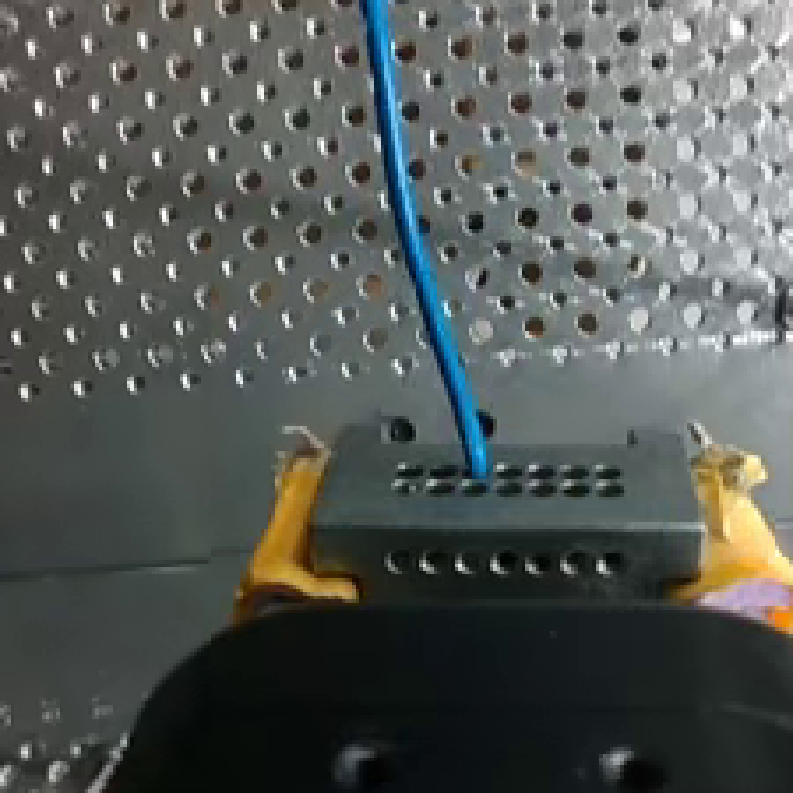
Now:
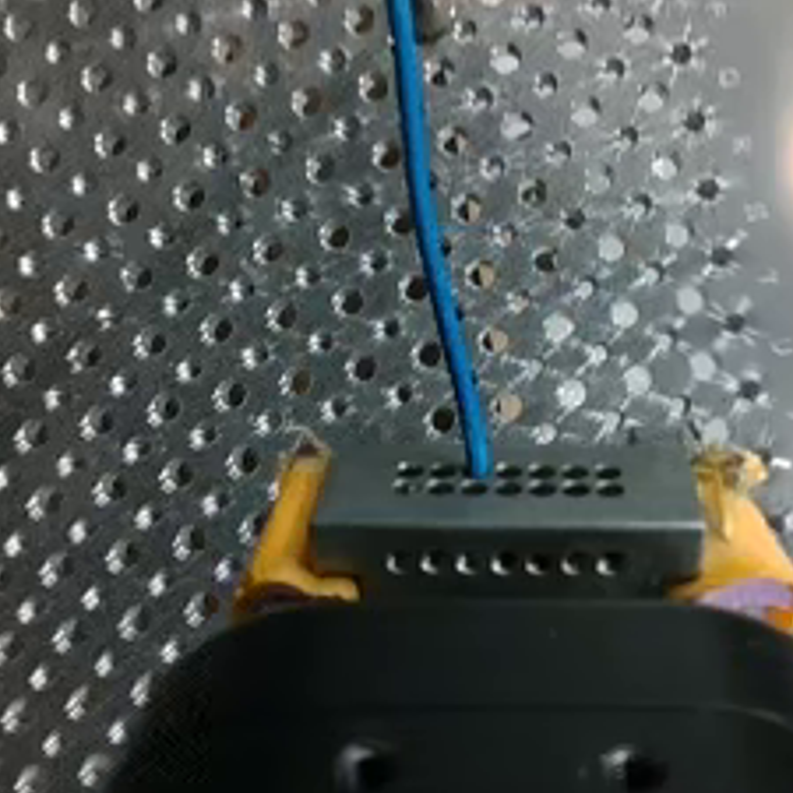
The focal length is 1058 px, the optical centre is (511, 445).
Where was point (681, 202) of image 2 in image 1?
out of view
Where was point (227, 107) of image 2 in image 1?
out of view
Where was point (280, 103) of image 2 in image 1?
out of view
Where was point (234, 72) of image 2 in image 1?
out of view
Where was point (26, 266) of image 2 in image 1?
out of view
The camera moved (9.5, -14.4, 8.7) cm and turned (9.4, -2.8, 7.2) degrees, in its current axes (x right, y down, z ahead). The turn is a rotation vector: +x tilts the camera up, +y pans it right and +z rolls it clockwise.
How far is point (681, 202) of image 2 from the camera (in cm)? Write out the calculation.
In image 1: out of view, so can't triangulate
Estimated depth ≈ 31.7 cm
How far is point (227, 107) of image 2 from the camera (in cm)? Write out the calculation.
In image 1: out of view, so can't triangulate
Estimated depth ≈ 31.8 cm
